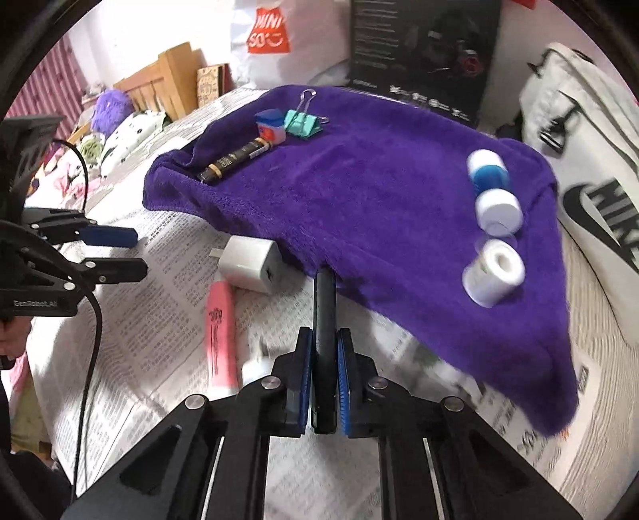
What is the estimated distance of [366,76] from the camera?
29.1 cm

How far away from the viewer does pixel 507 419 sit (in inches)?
3.86

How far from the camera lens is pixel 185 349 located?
0.13 m

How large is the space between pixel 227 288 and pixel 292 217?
6.9 centimetres

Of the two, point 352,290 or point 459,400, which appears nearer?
point 459,400

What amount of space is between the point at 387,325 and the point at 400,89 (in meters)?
0.34

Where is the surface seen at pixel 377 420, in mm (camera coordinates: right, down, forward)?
(16, 46, 66)

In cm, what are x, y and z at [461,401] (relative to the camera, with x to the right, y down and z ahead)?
(4.5, 4.2, 6.4)

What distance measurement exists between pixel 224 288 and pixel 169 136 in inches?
13.11

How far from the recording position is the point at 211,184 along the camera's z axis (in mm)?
201

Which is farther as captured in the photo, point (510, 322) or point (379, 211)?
point (379, 211)

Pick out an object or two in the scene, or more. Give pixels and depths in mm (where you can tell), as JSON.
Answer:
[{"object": "clear white-capped bottle", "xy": [499, 212]}, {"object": "purple towel", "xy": [380, 192], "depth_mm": 183}, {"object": "teal binder clip", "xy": [302, 121], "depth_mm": 222}, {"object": "blue-and-white bottle", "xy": [493, 187], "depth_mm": 145}, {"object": "small blue-capped tub", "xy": [271, 126], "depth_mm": 204}, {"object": "white charger plug", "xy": [250, 263], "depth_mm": 130}]

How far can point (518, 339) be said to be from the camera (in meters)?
0.09

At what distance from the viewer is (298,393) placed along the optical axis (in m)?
0.07

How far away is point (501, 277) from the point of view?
0.11m

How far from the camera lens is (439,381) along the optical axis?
11.8 cm

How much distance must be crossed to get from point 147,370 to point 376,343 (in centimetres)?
14.7

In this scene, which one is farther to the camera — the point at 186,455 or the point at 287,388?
the point at 287,388
